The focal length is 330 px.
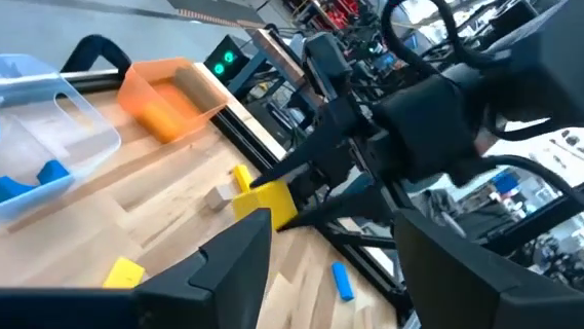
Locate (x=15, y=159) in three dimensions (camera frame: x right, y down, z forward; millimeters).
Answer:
(-299, -5, 373)

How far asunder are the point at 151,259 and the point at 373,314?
47.6 cm

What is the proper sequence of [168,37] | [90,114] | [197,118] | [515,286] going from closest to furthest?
[515,286] < [90,114] < [197,118] < [168,37]

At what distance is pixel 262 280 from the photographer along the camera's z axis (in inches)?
3.50

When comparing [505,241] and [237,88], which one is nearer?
[505,241]

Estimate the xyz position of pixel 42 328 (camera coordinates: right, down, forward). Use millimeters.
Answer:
(-27, 18, 36)

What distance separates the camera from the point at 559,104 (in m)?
0.19

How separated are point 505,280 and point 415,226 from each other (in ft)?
0.10

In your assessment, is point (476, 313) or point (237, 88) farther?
point (237, 88)

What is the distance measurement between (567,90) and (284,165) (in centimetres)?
18.4

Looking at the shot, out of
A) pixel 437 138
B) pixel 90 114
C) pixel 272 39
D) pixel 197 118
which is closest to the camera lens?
pixel 437 138

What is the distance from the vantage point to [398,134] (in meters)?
0.23

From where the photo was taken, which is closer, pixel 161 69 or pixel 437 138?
pixel 437 138

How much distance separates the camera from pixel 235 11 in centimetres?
503.3

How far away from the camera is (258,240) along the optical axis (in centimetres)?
8.4

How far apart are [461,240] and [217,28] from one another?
14.597 ft

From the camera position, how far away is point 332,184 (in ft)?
2.38

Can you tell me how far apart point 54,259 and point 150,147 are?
23.6 cm

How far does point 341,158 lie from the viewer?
70.5cm

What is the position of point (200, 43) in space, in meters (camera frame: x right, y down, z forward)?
(-0.919, -1.219, 3.413)

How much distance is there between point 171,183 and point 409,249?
479 mm

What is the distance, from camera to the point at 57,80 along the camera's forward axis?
39.5cm

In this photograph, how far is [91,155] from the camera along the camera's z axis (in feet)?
1.46
